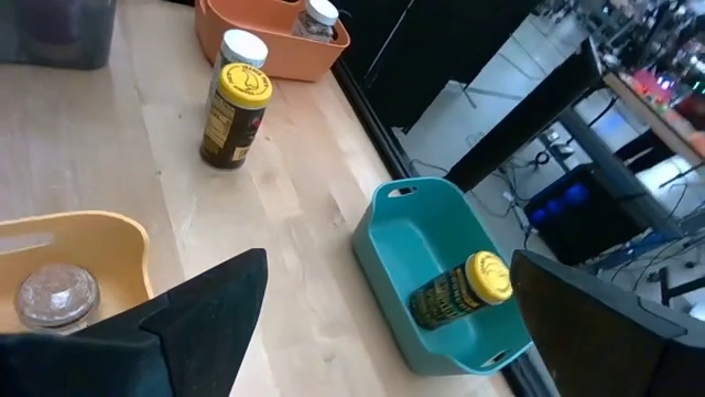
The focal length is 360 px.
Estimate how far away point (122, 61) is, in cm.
40.6
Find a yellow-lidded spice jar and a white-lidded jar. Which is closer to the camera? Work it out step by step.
Yellow-lidded spice jar: pixel (243, 93), depth: about 31.7 cm
White-lidded jar: pixel (243, 47), depth: about 35.1 cm
Comparison: 31.7 < 35.1
Answer: yellow-lidded spice jar
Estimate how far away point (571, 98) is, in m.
1.289
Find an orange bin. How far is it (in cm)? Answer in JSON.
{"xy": [302, 58], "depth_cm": 50.4}
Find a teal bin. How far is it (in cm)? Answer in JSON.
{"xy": [420, 232], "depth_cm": 47.0}
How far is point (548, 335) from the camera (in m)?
0.088
